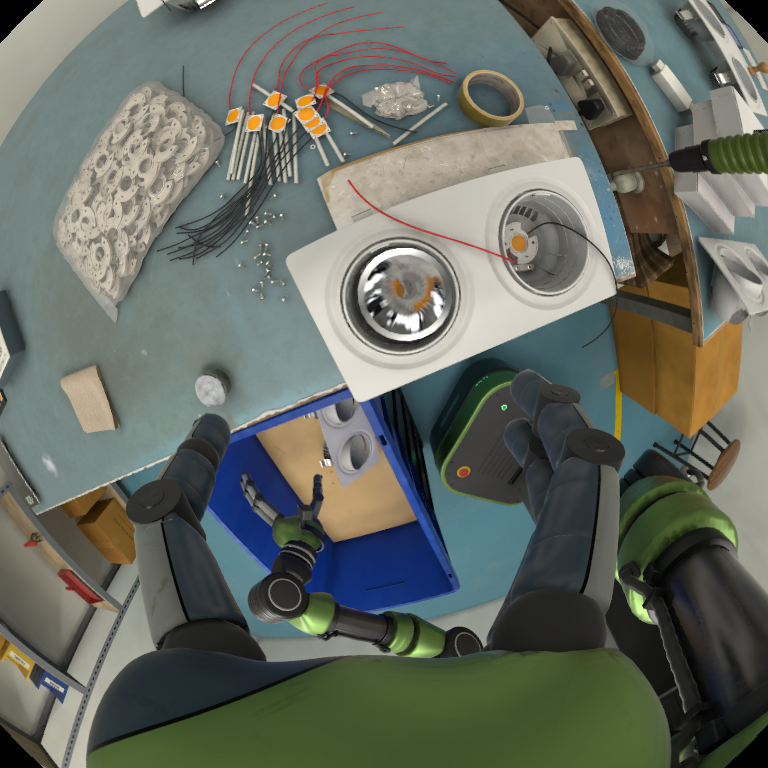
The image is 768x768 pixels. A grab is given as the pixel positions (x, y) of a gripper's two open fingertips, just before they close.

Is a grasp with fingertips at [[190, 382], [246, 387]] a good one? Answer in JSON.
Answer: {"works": true}

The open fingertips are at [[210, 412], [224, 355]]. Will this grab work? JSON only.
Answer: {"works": true}

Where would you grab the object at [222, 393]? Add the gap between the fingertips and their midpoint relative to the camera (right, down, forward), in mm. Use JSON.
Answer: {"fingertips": [[200, 364], [233, 404]], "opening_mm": 60, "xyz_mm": [-191, 1, 317]}

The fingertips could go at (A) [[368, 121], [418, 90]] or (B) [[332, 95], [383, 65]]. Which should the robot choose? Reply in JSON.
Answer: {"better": "A", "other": "misses"}

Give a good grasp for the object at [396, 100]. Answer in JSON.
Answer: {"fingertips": [[365, 102], [425, 111]]}

